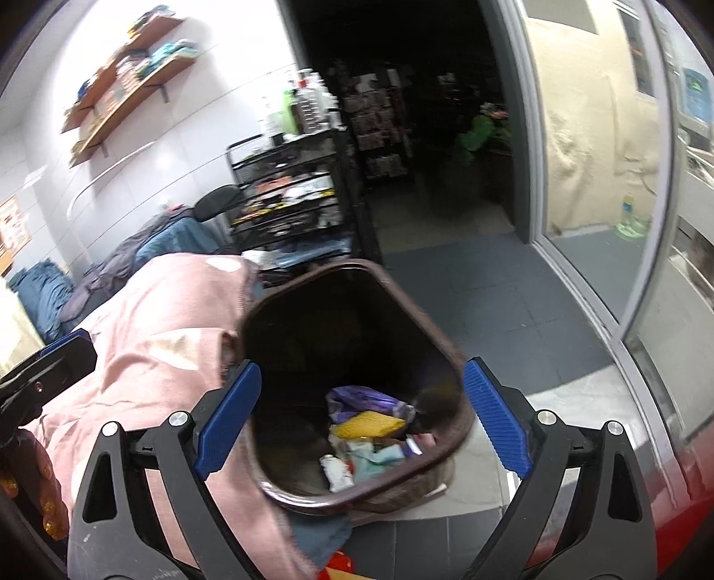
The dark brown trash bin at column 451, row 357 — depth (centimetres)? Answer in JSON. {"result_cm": 22.6}
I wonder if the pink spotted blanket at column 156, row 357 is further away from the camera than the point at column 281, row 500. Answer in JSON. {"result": true}
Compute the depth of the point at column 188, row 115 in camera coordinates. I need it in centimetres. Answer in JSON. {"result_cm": 99.9}
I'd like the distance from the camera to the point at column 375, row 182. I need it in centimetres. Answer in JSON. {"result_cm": 299.4}
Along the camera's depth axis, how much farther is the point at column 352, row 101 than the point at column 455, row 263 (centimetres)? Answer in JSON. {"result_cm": 119.5}
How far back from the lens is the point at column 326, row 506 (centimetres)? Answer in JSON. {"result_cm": 14.8}
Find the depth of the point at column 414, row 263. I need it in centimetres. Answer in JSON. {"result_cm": 153.3}
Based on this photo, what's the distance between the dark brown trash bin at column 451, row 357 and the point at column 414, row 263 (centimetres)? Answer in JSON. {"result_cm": 134.2}
